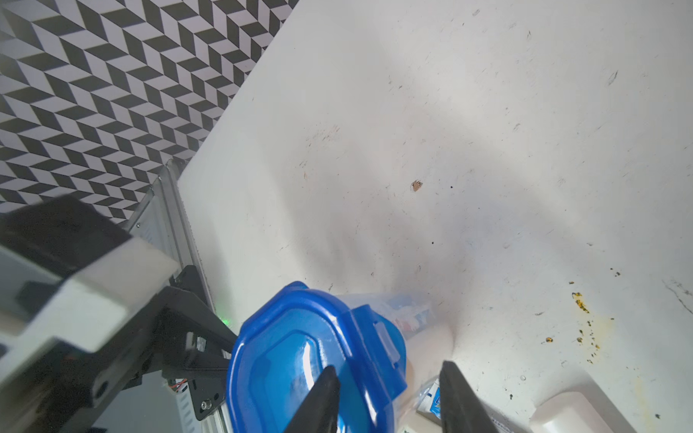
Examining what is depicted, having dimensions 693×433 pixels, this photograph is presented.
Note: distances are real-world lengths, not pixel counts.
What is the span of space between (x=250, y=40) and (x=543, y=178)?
18.26 inches

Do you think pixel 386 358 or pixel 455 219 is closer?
pixel 386 358

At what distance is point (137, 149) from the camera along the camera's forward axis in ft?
1.67

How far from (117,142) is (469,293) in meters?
0.59

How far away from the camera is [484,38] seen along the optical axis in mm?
236

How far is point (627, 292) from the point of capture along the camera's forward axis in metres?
0.15

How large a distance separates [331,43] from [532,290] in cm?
35.3

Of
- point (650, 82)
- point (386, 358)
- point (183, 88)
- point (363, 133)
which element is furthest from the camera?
point (183, 88)

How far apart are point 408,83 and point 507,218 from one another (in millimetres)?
164

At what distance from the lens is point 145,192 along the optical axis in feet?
1.89

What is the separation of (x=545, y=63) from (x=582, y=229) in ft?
0.43

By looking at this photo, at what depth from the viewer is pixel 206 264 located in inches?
16.57

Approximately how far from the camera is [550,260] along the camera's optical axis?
0.570 feet

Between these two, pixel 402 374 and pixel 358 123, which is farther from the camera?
pixel 358 123

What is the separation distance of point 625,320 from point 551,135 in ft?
0.43

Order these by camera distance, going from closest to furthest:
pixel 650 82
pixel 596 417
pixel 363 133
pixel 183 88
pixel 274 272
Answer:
pixel 596 417, pixel 650 82, pixel 363 133, pixel 274 272, pixel 183 88

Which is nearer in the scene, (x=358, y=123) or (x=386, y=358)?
(x=386, y=358)

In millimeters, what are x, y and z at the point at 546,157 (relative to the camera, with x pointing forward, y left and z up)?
(188, -157, 43)

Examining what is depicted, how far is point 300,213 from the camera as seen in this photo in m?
0.32

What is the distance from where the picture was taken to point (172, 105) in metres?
0.48

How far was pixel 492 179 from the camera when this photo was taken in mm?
206

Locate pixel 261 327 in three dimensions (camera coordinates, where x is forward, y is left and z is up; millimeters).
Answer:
(121, 39, -49)

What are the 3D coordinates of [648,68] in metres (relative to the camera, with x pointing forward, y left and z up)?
(0.165, -0.214, 0.099)
